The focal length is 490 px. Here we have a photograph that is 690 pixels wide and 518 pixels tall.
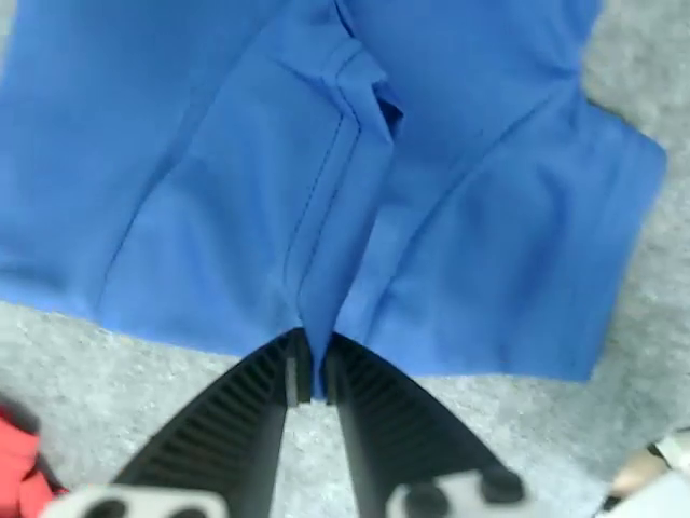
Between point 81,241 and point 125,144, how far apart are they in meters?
0.043

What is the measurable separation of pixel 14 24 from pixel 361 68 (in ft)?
0.407

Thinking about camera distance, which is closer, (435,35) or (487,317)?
(435,35)

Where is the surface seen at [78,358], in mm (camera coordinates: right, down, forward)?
(-123, 46, 228)

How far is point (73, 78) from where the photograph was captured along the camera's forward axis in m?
0.169

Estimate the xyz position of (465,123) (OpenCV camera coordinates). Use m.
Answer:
(0.043, -0.047, 0.170)

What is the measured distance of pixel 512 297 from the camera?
0.188 meters

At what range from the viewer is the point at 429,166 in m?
0.175

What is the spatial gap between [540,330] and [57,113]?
0.196 metres

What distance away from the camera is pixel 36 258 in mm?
190

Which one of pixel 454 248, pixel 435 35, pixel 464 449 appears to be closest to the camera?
pixel 464 449

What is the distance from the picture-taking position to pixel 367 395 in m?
0.106

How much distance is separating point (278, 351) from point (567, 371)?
0.442 feet

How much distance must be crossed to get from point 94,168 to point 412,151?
4.59 inches

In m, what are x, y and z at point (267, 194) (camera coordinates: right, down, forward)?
(-0.028, -0.024, 0.179)

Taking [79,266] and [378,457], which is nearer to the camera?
[378,457]

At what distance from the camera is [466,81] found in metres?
0.165

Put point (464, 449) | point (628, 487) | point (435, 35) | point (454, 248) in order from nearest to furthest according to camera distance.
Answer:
point (464, 449)
point (435, 35)
point (454, 248)
point (628, 487)

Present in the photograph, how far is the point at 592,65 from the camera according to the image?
0.172 metres

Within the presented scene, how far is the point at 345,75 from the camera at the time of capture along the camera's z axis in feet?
0.533

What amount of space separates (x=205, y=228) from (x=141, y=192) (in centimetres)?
2.7

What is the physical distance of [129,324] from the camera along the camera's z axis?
0.196 meters

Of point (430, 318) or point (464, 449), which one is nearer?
point (464, 449)
